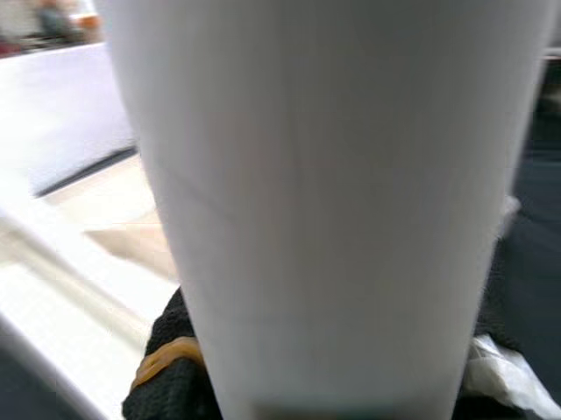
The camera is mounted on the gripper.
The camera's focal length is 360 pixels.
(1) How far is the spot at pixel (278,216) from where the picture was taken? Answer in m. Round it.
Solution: 0.05 meters.
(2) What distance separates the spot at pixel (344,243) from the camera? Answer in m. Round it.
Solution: 0.05 meters.
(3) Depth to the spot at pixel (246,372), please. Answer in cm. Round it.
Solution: 6 centimeters.
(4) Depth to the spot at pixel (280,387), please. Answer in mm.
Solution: 64 millimeters.
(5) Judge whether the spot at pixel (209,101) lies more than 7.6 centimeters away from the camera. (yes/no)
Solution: No.
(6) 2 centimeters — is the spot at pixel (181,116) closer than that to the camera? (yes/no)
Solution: No.
